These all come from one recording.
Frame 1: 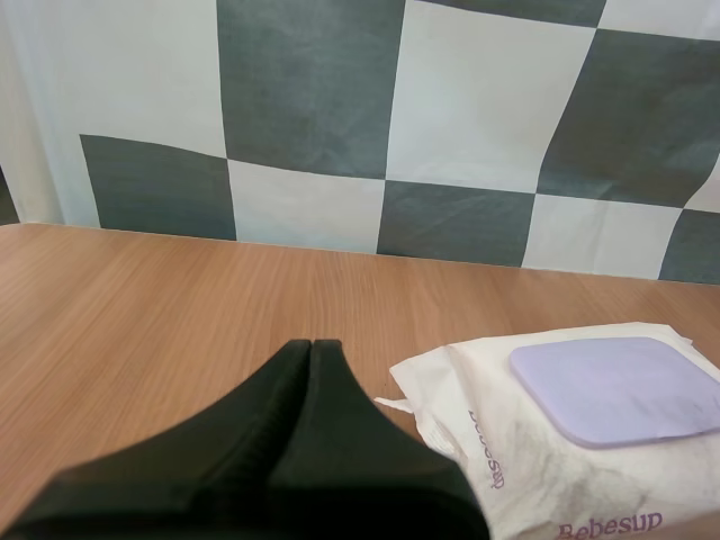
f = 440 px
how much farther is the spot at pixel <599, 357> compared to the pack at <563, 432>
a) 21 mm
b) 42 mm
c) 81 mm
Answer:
b
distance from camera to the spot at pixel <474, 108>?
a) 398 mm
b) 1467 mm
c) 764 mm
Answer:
a
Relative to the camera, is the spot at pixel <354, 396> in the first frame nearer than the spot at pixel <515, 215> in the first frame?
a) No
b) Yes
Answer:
b
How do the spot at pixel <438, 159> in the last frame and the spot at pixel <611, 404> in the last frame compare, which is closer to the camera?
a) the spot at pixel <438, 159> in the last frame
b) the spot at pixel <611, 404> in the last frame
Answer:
b
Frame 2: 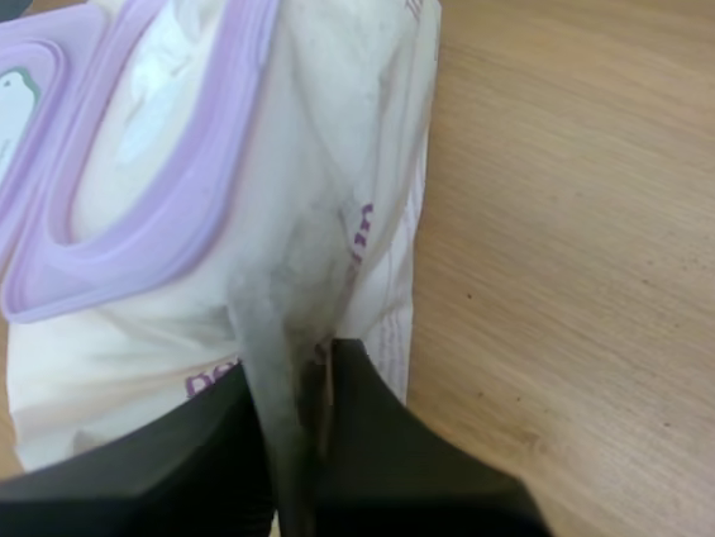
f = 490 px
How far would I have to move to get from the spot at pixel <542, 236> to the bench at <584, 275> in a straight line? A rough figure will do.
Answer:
18 mm
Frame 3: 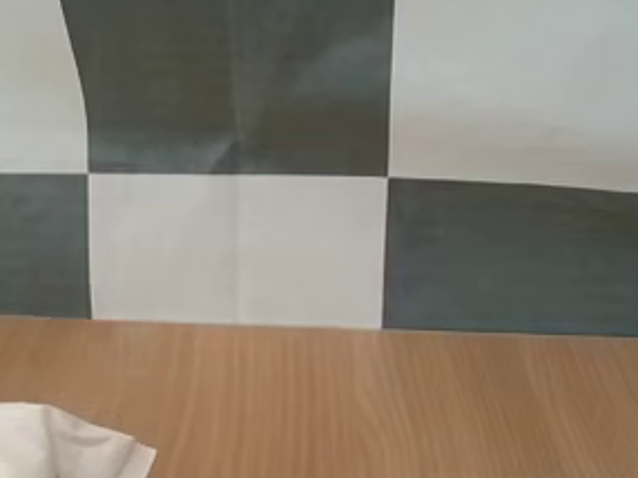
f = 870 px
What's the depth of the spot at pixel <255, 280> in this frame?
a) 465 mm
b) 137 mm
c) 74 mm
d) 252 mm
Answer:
a
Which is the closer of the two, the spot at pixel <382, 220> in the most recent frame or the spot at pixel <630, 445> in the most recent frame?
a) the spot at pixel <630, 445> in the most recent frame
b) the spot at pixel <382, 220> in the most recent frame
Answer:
a
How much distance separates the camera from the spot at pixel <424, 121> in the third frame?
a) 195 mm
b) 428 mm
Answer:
b
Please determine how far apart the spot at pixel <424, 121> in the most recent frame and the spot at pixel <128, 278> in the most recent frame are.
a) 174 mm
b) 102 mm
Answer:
a
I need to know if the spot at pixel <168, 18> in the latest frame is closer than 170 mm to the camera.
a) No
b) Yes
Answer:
a
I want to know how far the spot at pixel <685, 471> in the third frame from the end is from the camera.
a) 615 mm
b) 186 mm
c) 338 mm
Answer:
b
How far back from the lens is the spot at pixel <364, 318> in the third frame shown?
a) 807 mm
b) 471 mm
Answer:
b
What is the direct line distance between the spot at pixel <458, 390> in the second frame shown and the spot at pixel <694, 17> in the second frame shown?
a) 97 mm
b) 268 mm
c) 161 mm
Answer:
c
